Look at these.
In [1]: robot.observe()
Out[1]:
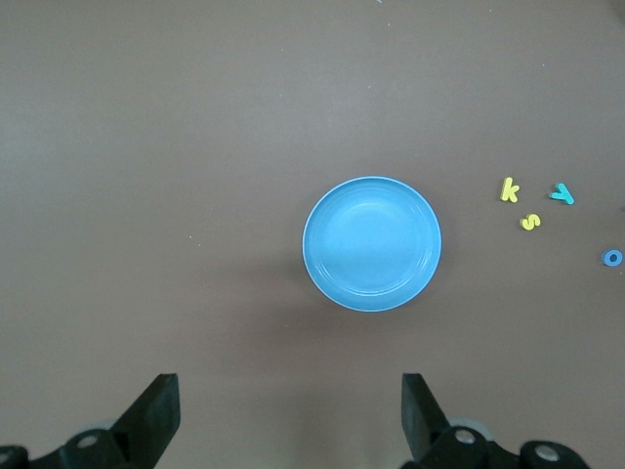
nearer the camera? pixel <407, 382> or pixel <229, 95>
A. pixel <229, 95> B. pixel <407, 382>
B
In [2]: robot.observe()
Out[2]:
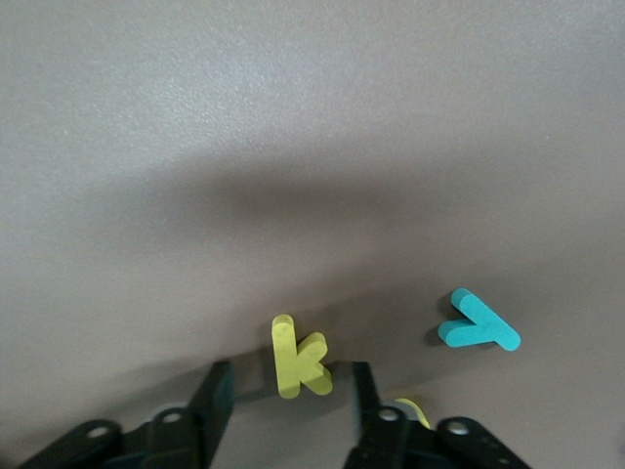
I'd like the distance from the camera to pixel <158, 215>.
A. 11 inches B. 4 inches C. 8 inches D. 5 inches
D
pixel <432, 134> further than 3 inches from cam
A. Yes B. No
A
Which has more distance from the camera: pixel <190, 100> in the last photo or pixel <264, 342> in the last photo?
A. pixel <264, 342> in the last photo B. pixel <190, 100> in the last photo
A
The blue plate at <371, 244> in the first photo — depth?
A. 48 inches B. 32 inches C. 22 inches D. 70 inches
C
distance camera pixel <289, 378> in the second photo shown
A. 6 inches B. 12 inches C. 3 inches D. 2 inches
A
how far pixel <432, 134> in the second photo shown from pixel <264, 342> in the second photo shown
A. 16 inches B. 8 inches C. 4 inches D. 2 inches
C
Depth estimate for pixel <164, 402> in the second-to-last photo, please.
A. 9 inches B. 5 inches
B
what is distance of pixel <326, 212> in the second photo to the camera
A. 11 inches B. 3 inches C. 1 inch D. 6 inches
D
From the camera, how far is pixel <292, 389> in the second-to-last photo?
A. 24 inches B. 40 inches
A
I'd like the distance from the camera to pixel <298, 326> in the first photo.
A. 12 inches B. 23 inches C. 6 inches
B
